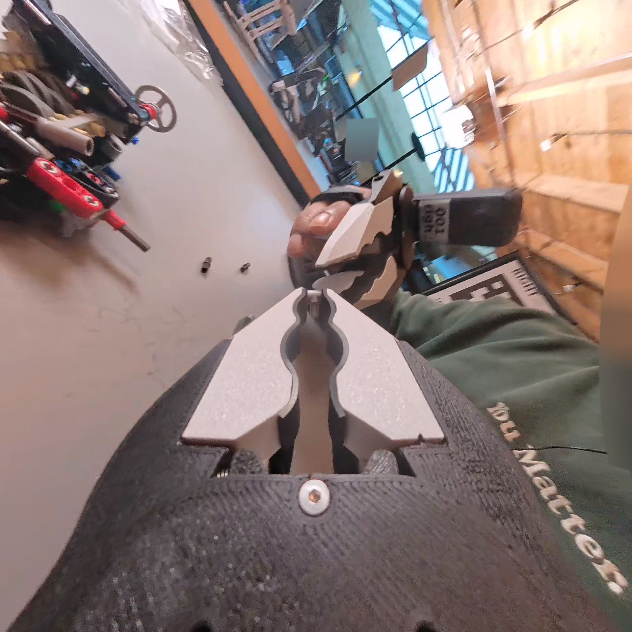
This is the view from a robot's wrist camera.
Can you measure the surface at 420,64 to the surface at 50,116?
325.3 centimeters.
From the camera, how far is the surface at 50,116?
11.3 centimeters.
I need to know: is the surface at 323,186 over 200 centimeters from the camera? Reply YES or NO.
NO.
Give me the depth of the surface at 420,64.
234.0 centimeters.
